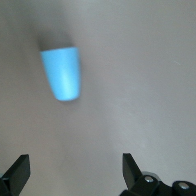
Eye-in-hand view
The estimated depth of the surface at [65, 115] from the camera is 400 millimetres.
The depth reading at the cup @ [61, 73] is 345 millimetres.
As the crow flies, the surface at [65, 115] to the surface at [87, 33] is 205 millimetres.
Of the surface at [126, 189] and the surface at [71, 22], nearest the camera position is the surface at [71, 22].
